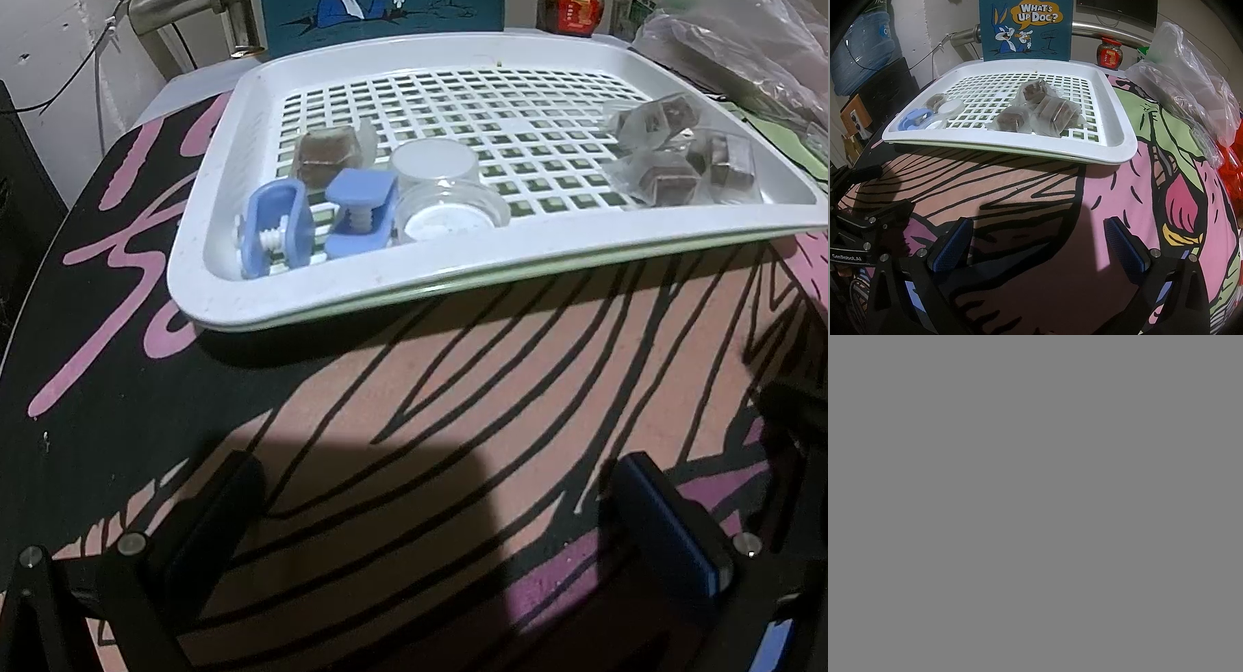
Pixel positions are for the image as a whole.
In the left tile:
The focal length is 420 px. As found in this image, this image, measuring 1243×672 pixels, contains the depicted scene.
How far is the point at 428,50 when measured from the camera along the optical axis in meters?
0.26

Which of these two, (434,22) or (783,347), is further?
(434,22)

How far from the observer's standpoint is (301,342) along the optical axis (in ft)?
0.47

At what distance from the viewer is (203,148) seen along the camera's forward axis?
24.0cm

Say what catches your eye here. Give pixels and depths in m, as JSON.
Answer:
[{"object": "tray", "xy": [280, 309], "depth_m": 0.106}]

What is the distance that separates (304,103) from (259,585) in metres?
0.27

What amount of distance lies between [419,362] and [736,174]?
0.565 ft

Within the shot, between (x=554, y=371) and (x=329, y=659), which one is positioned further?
(x=554, y=371)

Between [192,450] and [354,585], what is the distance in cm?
6.7

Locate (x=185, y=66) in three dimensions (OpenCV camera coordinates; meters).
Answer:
(-0.368, -0.420, 0.492)

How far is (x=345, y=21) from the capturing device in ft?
1.12

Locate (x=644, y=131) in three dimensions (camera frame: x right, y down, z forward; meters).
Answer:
(0.115, -0.104, 0.172)

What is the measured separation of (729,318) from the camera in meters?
0.14

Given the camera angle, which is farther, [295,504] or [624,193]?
[624,193]

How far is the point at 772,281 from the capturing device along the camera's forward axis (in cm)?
15.1

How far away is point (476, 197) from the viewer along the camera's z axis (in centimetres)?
15.8

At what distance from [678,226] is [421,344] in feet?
0.32

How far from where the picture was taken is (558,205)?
0.535ft
